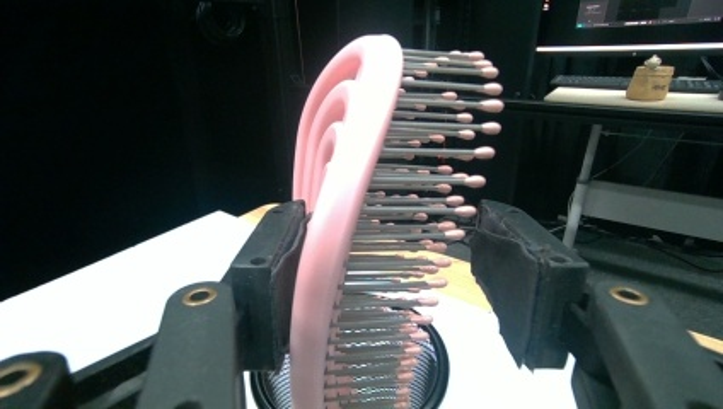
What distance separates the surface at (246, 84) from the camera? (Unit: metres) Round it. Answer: 1.30 metres
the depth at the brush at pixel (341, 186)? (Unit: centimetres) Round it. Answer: 6 centimetres
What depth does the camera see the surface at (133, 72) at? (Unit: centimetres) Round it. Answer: 101 centimetres
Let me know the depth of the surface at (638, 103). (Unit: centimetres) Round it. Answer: 91 centimetres
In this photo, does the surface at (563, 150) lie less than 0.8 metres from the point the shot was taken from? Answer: No
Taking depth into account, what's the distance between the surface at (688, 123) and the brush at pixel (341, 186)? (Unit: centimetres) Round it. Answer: 100 centimetres
